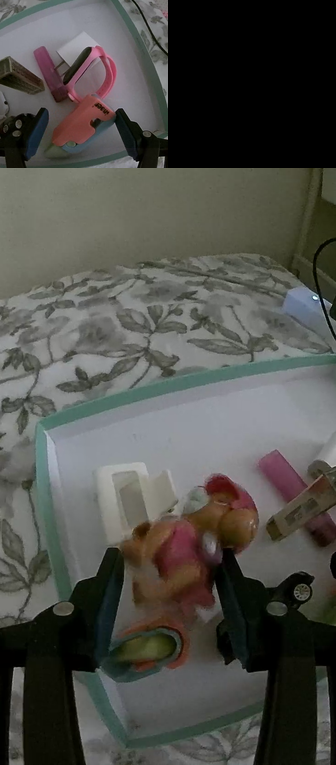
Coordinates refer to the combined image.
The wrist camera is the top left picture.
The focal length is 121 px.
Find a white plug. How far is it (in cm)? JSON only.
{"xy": [78, 45], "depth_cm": 13.4}
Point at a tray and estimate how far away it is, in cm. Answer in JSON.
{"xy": [130, 67], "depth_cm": 14.9}
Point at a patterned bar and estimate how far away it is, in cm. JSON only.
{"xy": [17, 74], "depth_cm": 8.7}
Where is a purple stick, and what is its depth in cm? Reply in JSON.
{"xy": [48, 69], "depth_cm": 15.1}
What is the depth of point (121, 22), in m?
0.160
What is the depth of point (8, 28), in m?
0.181
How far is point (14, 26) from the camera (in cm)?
18.2
